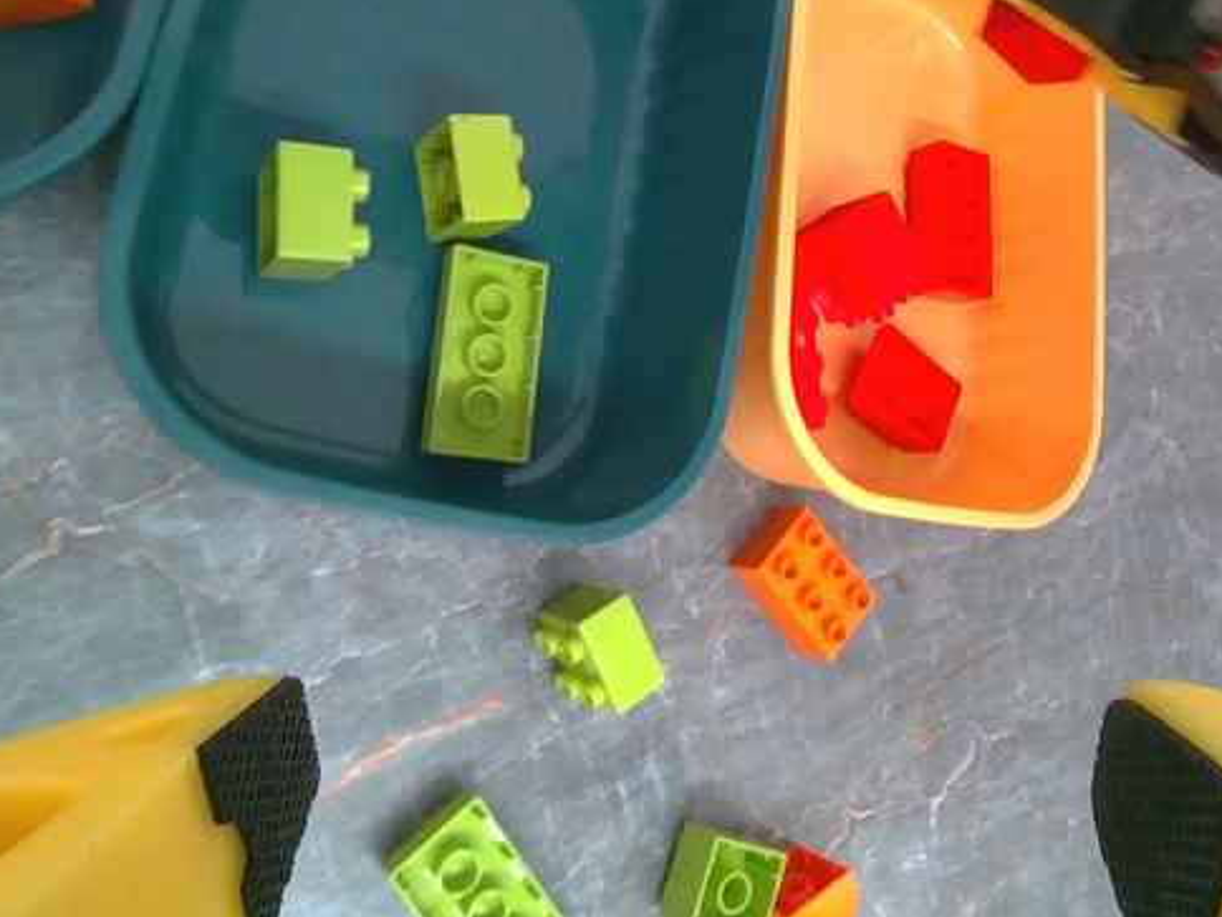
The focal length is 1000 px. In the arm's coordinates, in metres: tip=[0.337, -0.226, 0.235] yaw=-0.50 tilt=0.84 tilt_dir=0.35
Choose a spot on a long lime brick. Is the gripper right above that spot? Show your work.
Long lime brick: pixel (486, 885)
Spot straight below the gripper: (237, 584)
Gap right in the image ≈ 0.070 m
Gap up in the image ≈ -0.091 m
Image right, in the arm's axes = (cos(yaw), sin(yaw)) = (cos(-0.50), sin(-0.50)) = (0.878, -0.479)
Image up, in the arm's axes = (-sin(yaw), cos(yaw)) = (0.479, 0.878)
Move = gap right × image right + gap up × image up = 0.070 × (0.878, -0.479) + (-0.091) × (0.479, 0.878) = (0.018, -0.113) m
New position = tip + move = (0.337, -0.226) + (0.018, -0.113) = (0.355, -0.339) m
Length of the move = √(0.018² + (-0.113)²) = 0.114 m
Lined up (within 0.02 m)? 0.114 ≥ 0.02, so no
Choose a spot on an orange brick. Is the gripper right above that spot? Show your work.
Orange brick: pixel (806, 579)
Spot straight below the gripper: (237, 584)
Gap right in the image ≈ 0.186 m
Gap up in the image ≈ -0.008 m
Image right, in the arm's axes = (cos(yaw), sin(yaw)) = (cos(-0.50), sin(-0.50)) = (0.878, -0.479)
Image up, in the arm's axes = (-sin(yaw), cos(yaw)) = (0.479, 0.878)
Move = gap right × image right + gap up × image up = 0.186 × (0.878, -0.479) + (-0.008) × (0.479, 0.878) = (0.159, -0.096) m
New position = tip + move = (0.337, -0.226) + (0.159, -0.096) = (0.496, -0.322) m
Length of the move = √(0.159² + (-0.096)²) = 0.186 m
Lined up (within 0.02 m)? 0.186 ≥ 0.02, so no
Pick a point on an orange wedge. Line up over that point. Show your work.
Orange wedge: pixel (819, 913)
Spot straight below the gripper: (237, 584)
Gap right in the image ≈ 0.181 m
Gap up in the image ≈ -0.118 m
Image right, in the arm's axes = (cos(yaw), sin(yaw)) = (cos(-0.50), sin(-0.50)) = (0.878, -0.479)
Image up, in the arm's axes = (-sin(yaw), cos(yaw)) = (0.479, 0.878)
Move = gap right × image right + gap up × image up = 0.181 × (0.878, -0.479) + (-0.118) × (0.479, 0.878) = (0.102, -0.190) m
New position = tip + move = (0.337, -0.226) + (0.102, -0.190) = (0.439, -0.416) m
Length of the move = √(0.102² + (-0.190)²) = 0.216 m
Lined up already (within 0.02 m)? 0.216 ≥ 0.02, so no
